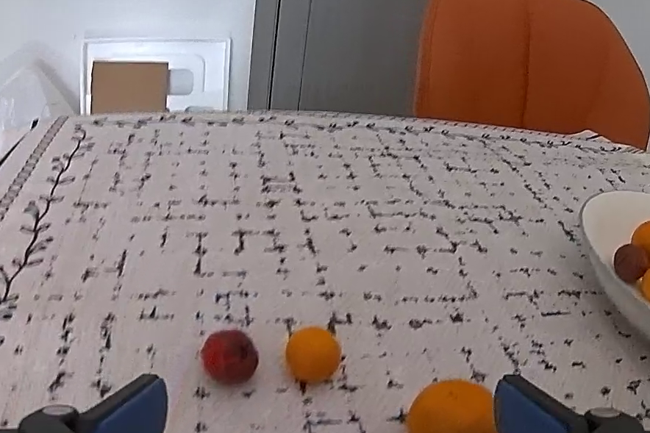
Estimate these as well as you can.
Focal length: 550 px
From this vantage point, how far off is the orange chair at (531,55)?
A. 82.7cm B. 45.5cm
A. 82.7cm
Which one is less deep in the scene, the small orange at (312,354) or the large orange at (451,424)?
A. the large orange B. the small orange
A. the large orange
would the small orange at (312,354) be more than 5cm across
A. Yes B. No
B. No
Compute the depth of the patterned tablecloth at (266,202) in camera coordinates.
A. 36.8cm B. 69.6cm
A. 36.8cm
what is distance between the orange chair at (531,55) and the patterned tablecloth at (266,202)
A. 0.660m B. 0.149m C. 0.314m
A. 0.660m
